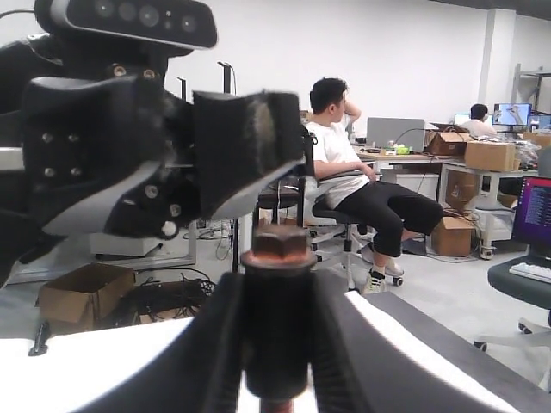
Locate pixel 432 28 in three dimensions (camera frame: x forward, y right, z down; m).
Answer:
(5.160, 1.900, -1.920)

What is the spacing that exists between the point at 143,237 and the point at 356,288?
94.78 inches

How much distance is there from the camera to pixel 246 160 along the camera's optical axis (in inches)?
5.36

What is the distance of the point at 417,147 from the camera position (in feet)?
11.69

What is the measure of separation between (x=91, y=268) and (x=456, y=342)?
1.88m

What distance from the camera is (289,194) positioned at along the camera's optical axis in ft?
7.20

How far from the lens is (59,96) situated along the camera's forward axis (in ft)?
0.43

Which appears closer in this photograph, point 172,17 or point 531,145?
point 172,17

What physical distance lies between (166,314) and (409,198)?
139.0 cm

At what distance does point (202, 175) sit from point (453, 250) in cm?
324.3

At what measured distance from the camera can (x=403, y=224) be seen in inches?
86.45

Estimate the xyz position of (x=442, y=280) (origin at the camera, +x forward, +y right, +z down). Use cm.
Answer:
(265.9, 104.0, 59.3)

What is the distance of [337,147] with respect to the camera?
7.473 ft

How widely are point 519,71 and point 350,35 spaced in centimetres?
252.0

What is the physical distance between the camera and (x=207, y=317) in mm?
90

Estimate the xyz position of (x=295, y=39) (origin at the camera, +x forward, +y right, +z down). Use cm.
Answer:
(462.7, 21.2, -161.6)

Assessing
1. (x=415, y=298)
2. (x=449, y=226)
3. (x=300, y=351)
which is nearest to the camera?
(x=300, y=351)

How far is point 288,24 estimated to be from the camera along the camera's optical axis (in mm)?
4591

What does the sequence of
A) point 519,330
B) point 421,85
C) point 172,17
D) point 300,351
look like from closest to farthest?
point 300,351 → point 172,17 → point 519,330 → point 421,85

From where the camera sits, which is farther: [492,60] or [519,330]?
[492,60]

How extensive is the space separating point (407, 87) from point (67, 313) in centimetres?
449.3

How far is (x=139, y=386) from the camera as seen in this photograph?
6.5cm

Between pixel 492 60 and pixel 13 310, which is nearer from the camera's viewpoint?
pixel 13 310
